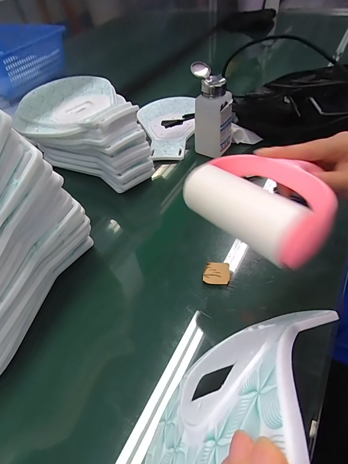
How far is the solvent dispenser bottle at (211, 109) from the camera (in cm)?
47.6
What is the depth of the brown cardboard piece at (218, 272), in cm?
35.1
